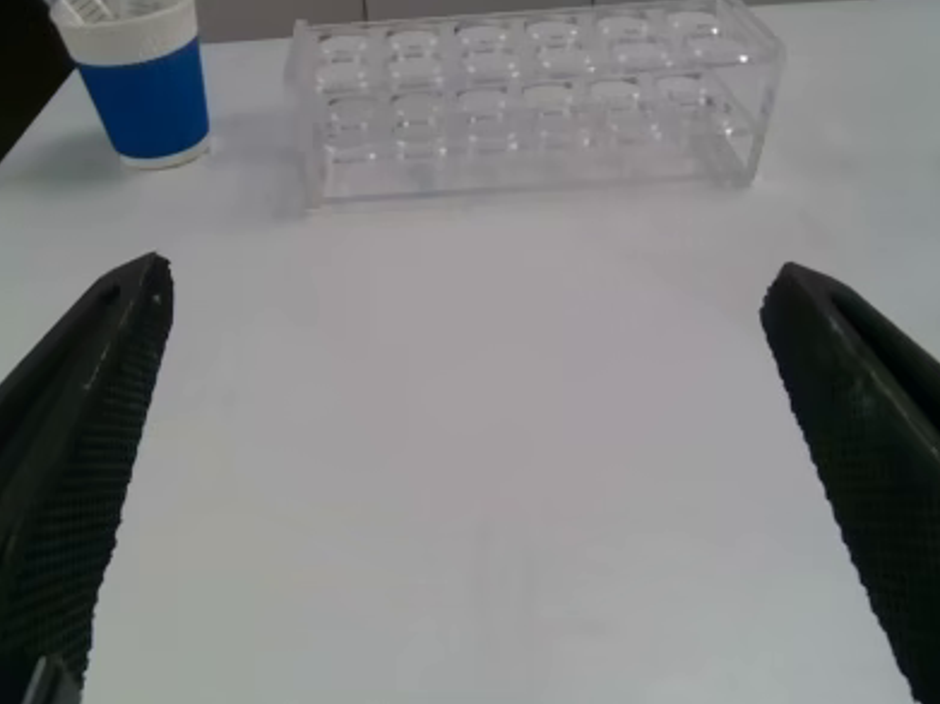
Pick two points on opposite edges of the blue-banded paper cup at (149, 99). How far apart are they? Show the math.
True size ≈ 8.8 cm
Edge pixels: (127, 19), (169, 167)
Size in the image = √((169 − 127)² + (167 − 19)²) = 154 px
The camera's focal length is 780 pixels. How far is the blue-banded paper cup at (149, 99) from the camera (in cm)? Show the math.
Depth = focal length × true size / size in the image = 780 × 8.8 / 154 = 44.6 cm
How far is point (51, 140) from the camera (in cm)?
50.0
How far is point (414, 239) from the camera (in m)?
0.389
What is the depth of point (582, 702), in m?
0.214
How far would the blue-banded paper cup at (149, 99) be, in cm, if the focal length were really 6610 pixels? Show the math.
Depth = focal length × true size / size in the image = 6610 × 8.8 / 154 = 377.7 cm
